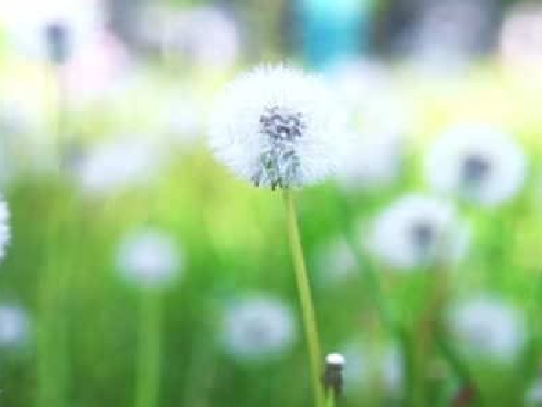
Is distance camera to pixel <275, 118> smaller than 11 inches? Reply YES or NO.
NO

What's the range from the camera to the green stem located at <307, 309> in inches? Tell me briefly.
The green stem located at <307, 309> sits about 18.9 inches away.

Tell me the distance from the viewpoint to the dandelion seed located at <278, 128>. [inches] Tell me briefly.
Maybe 19.4 inches.

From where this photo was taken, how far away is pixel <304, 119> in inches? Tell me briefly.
The depth is 19.5 inches.

